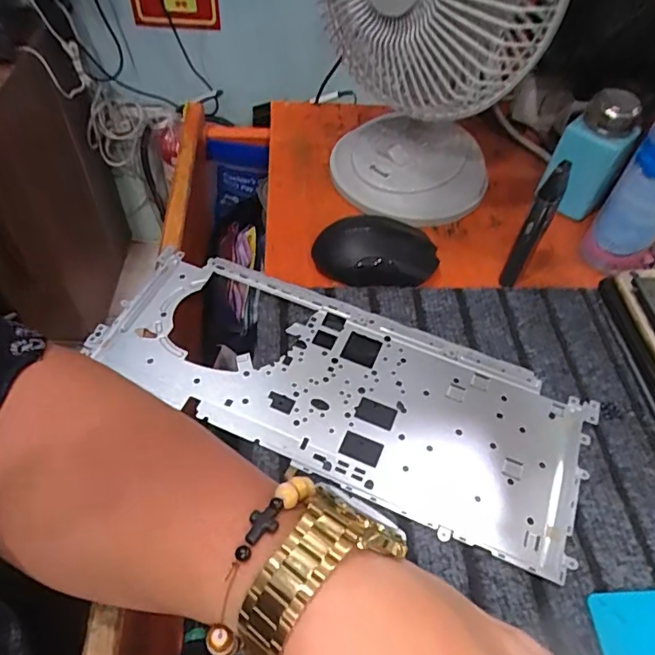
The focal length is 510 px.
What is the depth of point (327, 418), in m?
0.351
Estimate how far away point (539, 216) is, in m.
0.379
